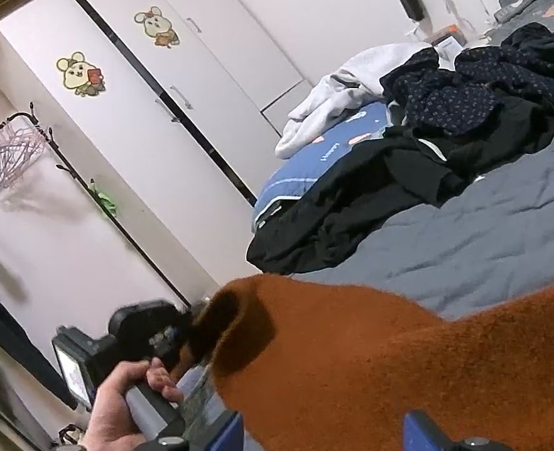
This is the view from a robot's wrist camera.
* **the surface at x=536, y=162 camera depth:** 44 cm.
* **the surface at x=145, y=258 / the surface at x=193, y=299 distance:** 30 cm.
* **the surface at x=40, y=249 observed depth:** 200 cm.
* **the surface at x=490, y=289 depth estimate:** 33 cm.
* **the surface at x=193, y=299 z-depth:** 216 cm.
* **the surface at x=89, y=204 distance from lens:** 214 cm.
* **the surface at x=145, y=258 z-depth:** 217 cm.
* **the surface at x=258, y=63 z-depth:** 230 cm.
